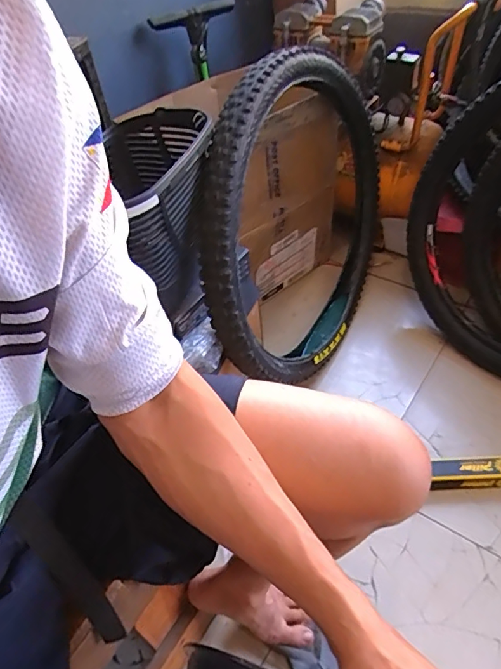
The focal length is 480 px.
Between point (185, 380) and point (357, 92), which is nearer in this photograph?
point (185, 380)

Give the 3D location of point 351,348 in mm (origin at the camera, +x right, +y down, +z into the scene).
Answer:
(257, 35, 1227)

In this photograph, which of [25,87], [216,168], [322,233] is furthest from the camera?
[322,233]

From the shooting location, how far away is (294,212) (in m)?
1.19

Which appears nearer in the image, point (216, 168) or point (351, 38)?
point (216, 168)

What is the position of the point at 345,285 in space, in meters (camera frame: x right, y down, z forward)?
(0.255, -0.132, 1.293)

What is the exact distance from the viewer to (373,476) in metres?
0.42

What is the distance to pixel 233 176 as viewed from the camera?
0.75m

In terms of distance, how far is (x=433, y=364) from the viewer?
1167mm

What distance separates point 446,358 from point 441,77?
69.4 centimetres

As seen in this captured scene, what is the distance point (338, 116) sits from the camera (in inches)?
44.11

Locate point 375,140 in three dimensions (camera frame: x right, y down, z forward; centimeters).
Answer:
(31.6, -48.8, 120.9)

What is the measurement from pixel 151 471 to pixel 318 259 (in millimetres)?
1097

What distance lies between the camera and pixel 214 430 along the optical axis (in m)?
0.37

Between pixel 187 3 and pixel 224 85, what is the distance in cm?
18.9

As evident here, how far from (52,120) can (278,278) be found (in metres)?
1.07

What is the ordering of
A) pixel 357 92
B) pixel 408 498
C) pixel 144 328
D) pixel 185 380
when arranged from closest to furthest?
pixel 144 328, pixel 185 380, pixel 408 498, pixel 357 92

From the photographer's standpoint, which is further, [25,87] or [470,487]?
[470,487]

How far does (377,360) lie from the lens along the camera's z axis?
1191mm

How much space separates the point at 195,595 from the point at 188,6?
1.22 metres

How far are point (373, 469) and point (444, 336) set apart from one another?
34.23 inches

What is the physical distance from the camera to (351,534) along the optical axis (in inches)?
18.43

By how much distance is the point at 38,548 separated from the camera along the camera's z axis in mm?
402
